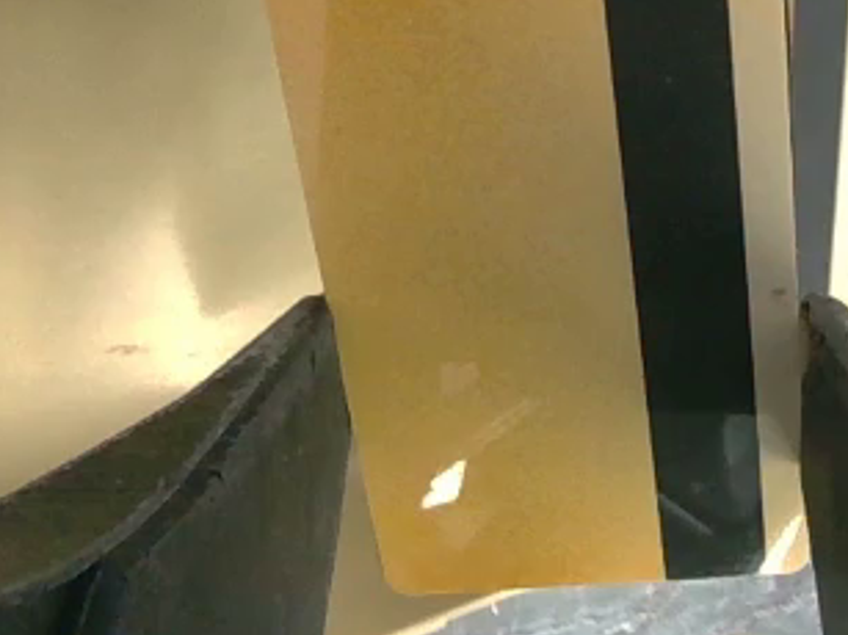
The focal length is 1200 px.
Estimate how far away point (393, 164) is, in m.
0.13
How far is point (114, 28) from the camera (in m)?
0.16
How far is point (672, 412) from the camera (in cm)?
14.0
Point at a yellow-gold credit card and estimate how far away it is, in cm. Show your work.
Location: (531, 51)
Endpoints: (321, 264), (791, 224)
Size in pixels = √((791 - 321)² + (264 - 224)²) = 472 px
Real size ≈ 5.2 cm
Depth = focal length · real size / size in pixels = 1200 · 5.2 / 472 = 13.2 cm
